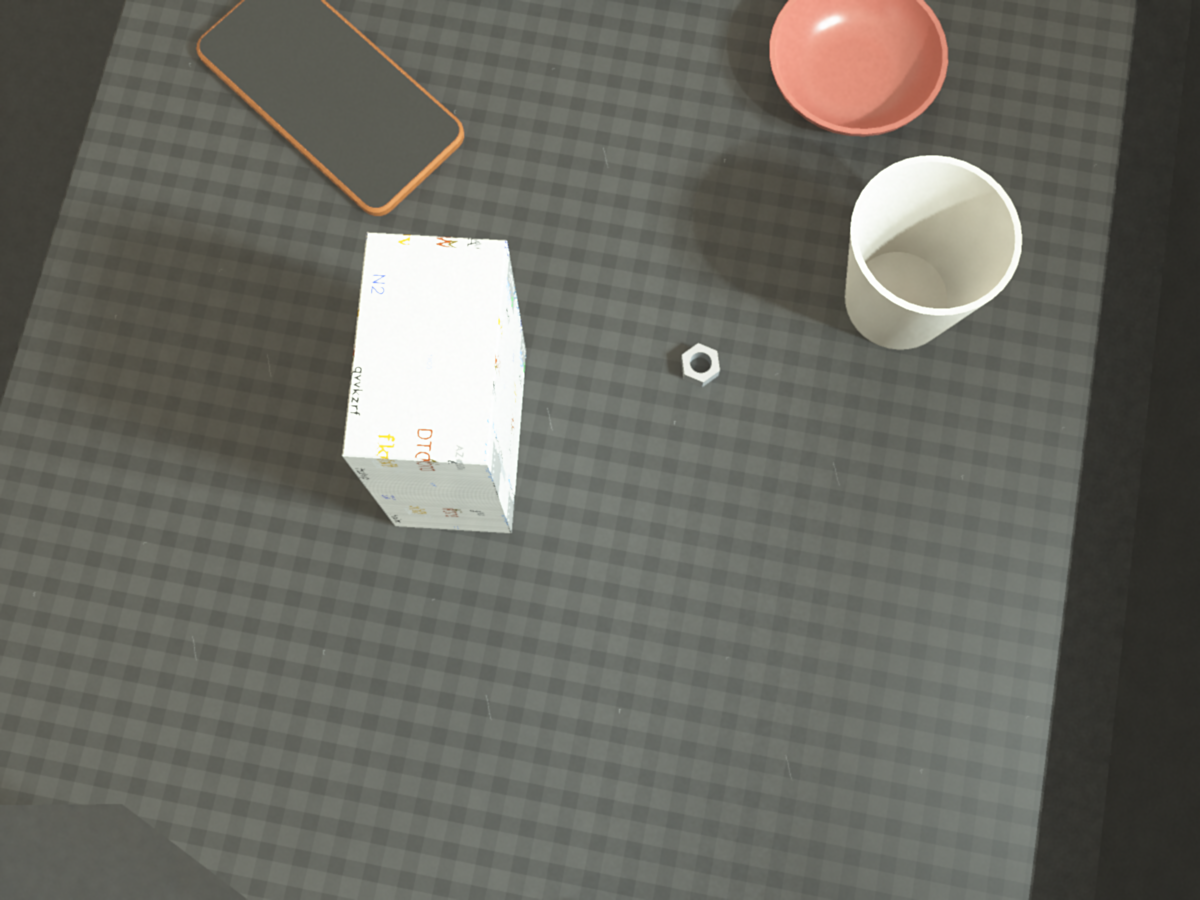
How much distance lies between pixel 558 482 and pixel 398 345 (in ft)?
0.58

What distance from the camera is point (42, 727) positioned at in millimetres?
739

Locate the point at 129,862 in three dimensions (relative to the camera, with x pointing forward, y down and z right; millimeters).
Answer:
(549, 160, -182)

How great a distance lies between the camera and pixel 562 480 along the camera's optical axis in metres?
0.77

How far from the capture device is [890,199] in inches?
29.10

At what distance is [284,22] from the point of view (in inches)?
32.56

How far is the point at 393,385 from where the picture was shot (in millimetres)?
614

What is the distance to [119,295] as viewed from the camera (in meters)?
0.80

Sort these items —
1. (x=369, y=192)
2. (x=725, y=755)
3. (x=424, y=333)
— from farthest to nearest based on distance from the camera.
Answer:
(x=369, y=192), (x=725, y=755), (x=424, y=333)

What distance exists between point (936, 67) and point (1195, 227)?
2.274 feet

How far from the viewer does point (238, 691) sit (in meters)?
0.74

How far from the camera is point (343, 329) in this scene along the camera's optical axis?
2.594 ft

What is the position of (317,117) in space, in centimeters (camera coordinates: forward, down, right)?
(81.3, -19.1, -16.2)

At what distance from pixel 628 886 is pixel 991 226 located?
0.38 meters

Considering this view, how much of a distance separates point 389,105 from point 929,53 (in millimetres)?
311

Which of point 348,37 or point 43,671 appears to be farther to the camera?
point 348,37

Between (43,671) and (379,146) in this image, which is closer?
(43,671)
